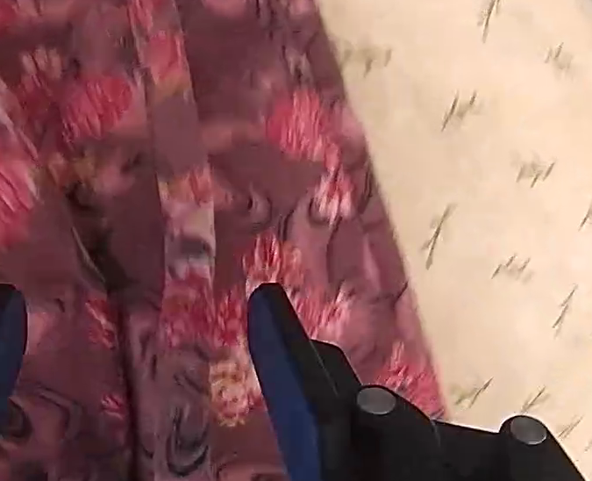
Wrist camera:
real distance the surface at column 259, row 12 to the surface at column 373, row 95 = 6cm
sensor-to-surface at column 373, row 95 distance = 21cm
distance from camera to the surface at column 259, row 12 = 17cm
